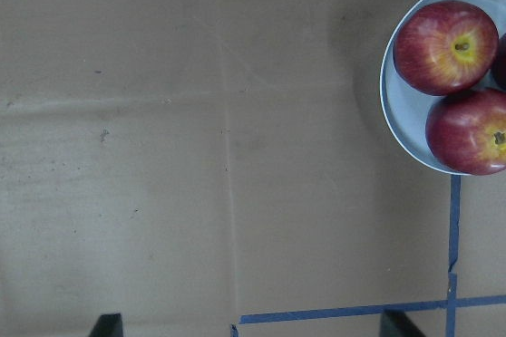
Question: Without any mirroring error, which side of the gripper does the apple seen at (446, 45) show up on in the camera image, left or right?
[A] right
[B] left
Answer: [A]

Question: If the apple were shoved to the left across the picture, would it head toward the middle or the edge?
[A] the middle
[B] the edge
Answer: [A]

